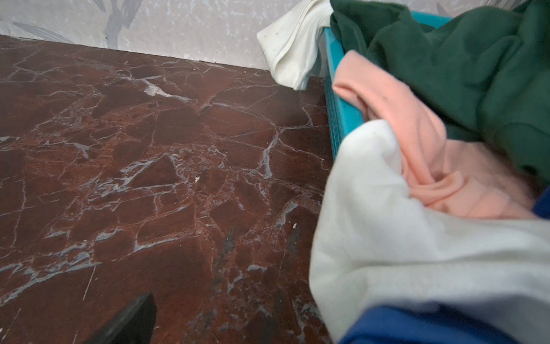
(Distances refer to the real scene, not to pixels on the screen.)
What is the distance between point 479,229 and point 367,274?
0.040 meters

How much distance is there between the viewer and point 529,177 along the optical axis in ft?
0.400

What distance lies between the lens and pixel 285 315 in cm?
15.7

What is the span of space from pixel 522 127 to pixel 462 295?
0.329 feet

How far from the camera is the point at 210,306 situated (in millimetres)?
154

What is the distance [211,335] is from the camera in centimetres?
14.4

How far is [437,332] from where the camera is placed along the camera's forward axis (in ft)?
0.225

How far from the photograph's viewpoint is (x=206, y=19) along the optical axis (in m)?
0.375

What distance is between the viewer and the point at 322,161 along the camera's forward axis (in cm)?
26.3

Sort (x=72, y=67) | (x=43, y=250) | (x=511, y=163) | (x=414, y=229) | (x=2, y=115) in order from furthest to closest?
(x=72, y=67) > (x=2, y=115) > (x=43, y=250) > (x=511, y=163) > (x=414, y=229)

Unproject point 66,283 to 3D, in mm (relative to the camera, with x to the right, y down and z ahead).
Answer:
(-142, 70, 149)

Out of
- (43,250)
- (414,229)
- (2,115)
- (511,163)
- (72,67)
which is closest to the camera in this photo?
(414,229)

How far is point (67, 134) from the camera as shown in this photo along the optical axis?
234 millimetres

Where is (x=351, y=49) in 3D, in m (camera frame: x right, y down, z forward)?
(0.059, -0.089, 0.182)

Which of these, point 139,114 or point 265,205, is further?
point 139,114

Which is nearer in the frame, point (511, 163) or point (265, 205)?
point (511, 163)

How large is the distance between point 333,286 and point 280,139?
0.195 meters

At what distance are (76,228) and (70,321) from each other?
6.6cm

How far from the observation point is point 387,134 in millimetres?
106

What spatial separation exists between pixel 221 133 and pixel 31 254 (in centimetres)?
18.6

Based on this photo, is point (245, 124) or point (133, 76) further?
point (133, 76)

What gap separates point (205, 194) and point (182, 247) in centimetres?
5.0

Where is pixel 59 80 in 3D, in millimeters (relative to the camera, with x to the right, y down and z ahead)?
(-287, -113, 293)
